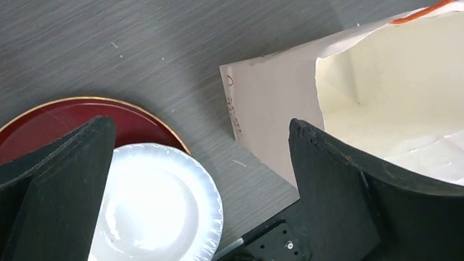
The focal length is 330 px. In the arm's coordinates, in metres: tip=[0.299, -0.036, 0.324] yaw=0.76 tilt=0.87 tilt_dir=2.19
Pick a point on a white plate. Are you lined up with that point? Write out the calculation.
White plate: at (158, 233)
Spot straight below the gripper: (165, 91)
Offset right in the image ≈ -0.011 m
Offset up in the image ≈ -0.192 m
Image right, in the arm's axes = (cos(yaw), sin(yaw)) = (cos(0.76), sin(0.76)) = (0.725, 0.689)
Image up, in the arm's axes = (-sin(yaw), cos(yaw)) = (-0.689, 0.725)
Move = offset right · image right + offset up · image up = -0.011 · (0.725, 0.689) + (-0.192) · (-0.689, 0.725) = (0.124, -0.147) m
New position = tip + move = (0.299, -0.036) + (0.124, -0.147) = (0.423, -0.183) m
Distance to move = √(0.124² + (-0.147)²) = 0.192 m
Lined up (within 0.02 m)? 0.192 ≥ 0.02, so no
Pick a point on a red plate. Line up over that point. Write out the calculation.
Red plate: at (44, 123)
Spot straight below the gripper: (165, 91)
Offset right in the image ≈ -0.155 m
Offset up in the image ≈ -0.039 m
Image right, in the arm's axes = (cos(yaw), sin(yaw)) = (cos(0.76), sin(0.76)) = (0.725, 0.689)
Image up, in the arm's axes = (-sin(yaw), cos(yaw)) = (-0.689, 0.725)
Move = offset right · image right + offset up · image up = -0.155 · (0.725, 0.689) + (-0.039) · (-0.689, 0.725) = (-0.086, -0.135) m
New position = tip + move = (0.299, -0.036) + (-0.086, -0.135) = (0.213, -0.171) m
Distance to move = √((-0.086)² + (-0.135)²) = 0.160 m
Already lined up (within 0.02 m)? 0.160 ≥ 0.02, so no
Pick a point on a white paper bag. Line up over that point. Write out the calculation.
White paper bag: at (389, 89)
Spot straight below the gripper: (165, 91)
Offset right in the image ≈ 0.297 m
Offset up in the image ≈ 0.003 m
Image right, in the arm's axes = (cos(yaw), sin(yaw)) = (cos(0.76), sin(0.76)) = (0.725, 0.689)
Image up, in the arm's axes = (-sin(yaw), cos(yaw)) = (-0.689, 0.725)
Move = offset right · image right + offset up · image up = 0.297 · (0.725, 0.689) + 0.003 · (-0.689, 0.725) = (0.213, 0.207) m
New position = tip + move = (0.299, -0.036) + (0.213, 0.207) = (0.512, 0.171) m
Distance to move = √(0.213² + 0.207²) = 0.297 m
Already lined up (within 0.02 m)? 0.297 ≥ 0.02, so no
